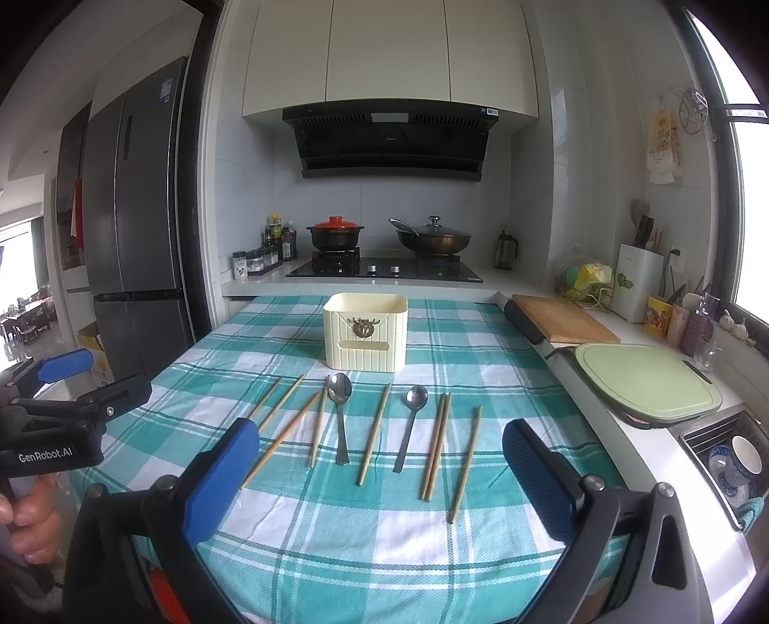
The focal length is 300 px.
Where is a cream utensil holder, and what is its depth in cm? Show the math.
Location: (364, 328)
Edge pixels: (323, 330), (406, 334)
Apparent span = √((406 - 323)² + (334 - 330)²) = 83 px
True span ≈ 15.9 cm
Depth = focal length × true span / apparent span = 300 × 15.9 / 83 = 57.5 cm
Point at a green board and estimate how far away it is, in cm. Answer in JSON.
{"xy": [623, 382], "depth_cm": 39.0}
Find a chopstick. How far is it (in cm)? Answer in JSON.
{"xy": [476, 423], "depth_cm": 43.8}
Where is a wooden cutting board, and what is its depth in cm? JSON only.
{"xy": [556, 317], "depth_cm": 67.1}
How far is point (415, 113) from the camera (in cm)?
94.9
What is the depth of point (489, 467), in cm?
35.3
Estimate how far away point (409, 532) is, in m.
0.269
